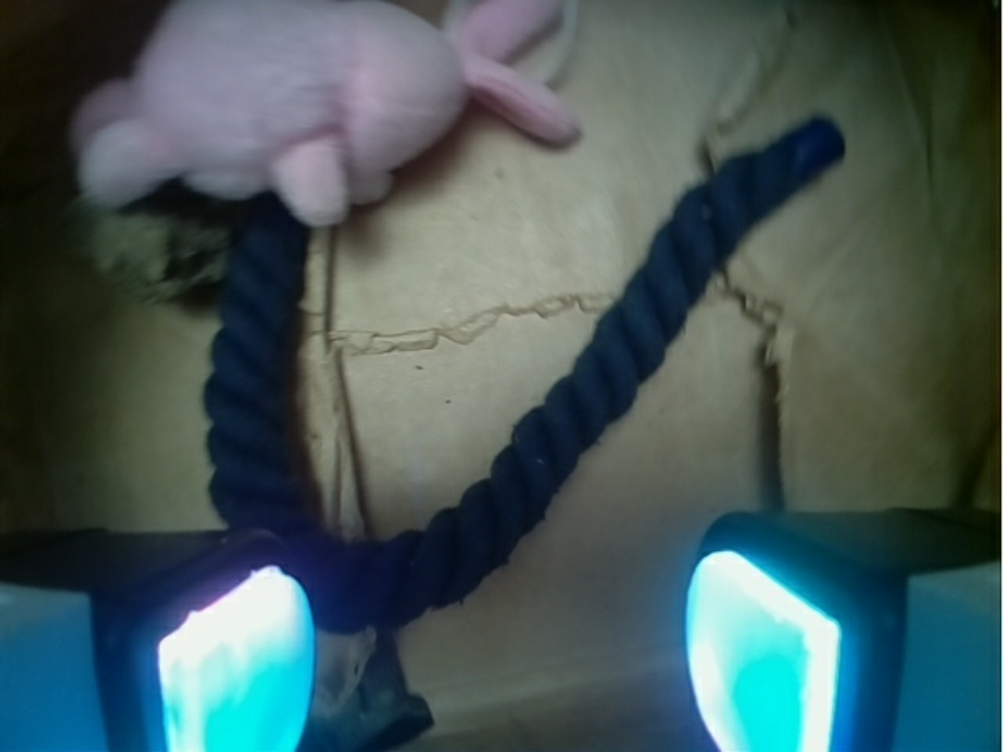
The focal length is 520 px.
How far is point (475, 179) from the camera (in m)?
0.125
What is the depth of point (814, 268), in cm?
11.9
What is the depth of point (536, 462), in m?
0.115
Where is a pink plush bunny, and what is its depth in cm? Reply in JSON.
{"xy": [282, 96], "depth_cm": 8.6}
